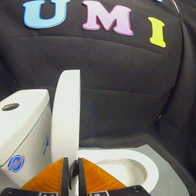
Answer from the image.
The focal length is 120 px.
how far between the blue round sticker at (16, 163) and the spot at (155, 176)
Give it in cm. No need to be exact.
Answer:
approx 57 centimetres
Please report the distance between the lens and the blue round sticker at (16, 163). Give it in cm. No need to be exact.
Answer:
17 centimetres.
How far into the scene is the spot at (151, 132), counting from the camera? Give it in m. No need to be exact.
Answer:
I'd say 1.33 metres.
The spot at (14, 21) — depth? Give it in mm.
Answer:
About 529 millimetres from the camera.
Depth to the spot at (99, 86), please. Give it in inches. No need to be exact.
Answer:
Close to 35 inches.
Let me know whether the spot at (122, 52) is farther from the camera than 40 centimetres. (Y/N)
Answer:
Y
